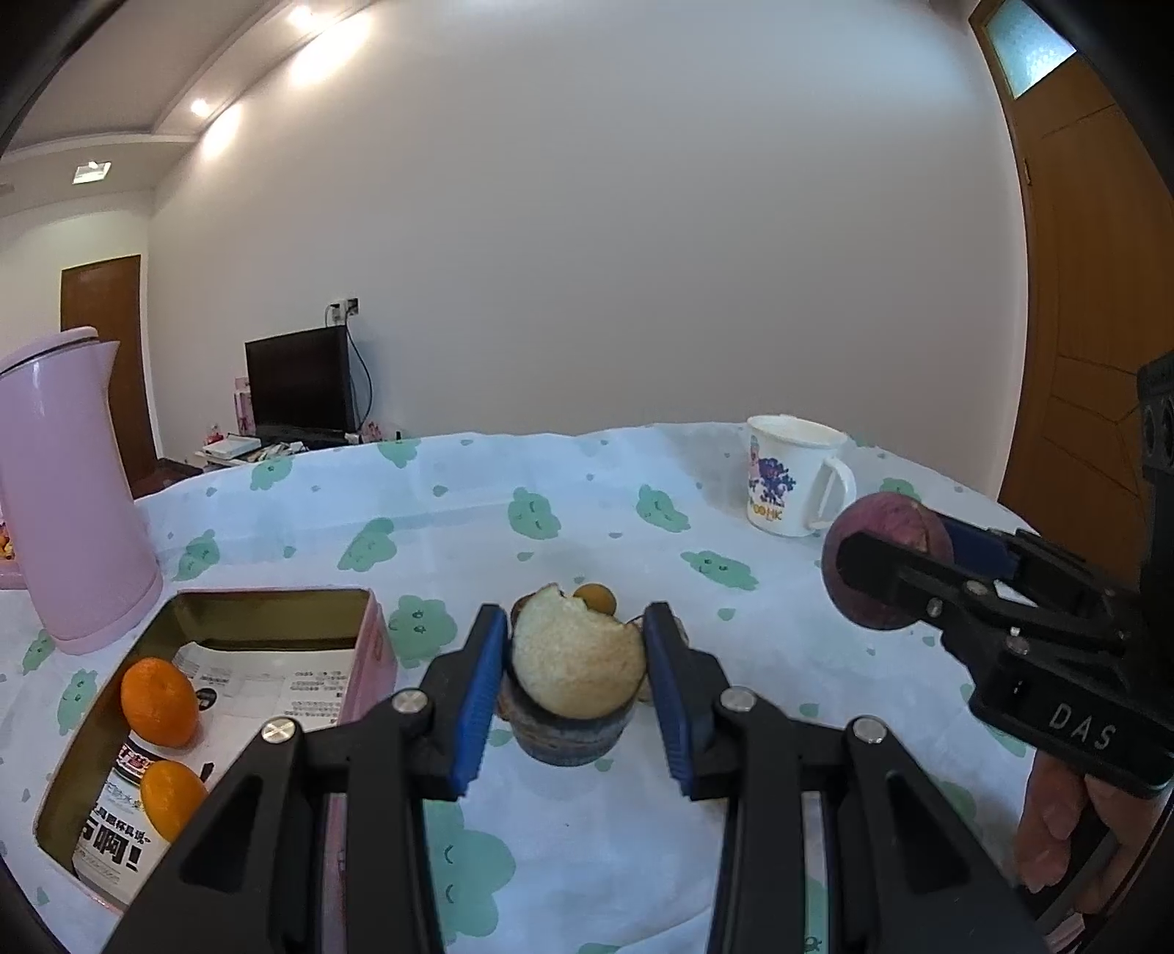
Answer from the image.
Q: If a flash went off at the camera, which object would its light reach last, the white mug seen at (797, 465) or the pale half-peeled fruit seen at (577, 660)?
A: The white mug.
Q: To bring the pale half-peeled fruit seen at (577, 660) into the middle of the view after focusing on the white mug seen at (797, 465), should I tell the operator to pan left or right?
A: Left.
Q: Claim one says the pale half-peeled fruit seen at (577, 660) is the smaller object; claim two says the white mug seen at (797, 465) is the smaller object. Which is wrong, claim one or claim two?
A: Claim two.
Q: Were the photo printed and hung upside down on a wall, which of the pale half-peeled fruit seen at (577, 660) or the white mug seen at (797, 465) would be seen nearer the floor?
A: The white mug.
Q: In 'from the camera, the pale half-peeled fruit seen at (577, 660) is on the ___ of the white mug seen at (797, 465)', which option is incorrect, left or right?
A: Right.
Q: If one were laid flat on top of the other, which could end up completely hidden from above, the white mug seen at (797, 465) or the pale half-peeled fruit seen at (577, 660)?
A: The pale half-peeled fruit.
